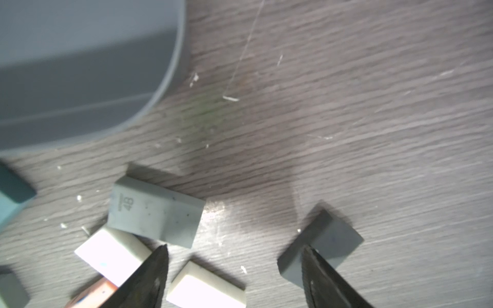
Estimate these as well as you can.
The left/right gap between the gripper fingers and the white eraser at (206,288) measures two centimetres left.
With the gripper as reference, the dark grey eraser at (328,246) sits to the right.
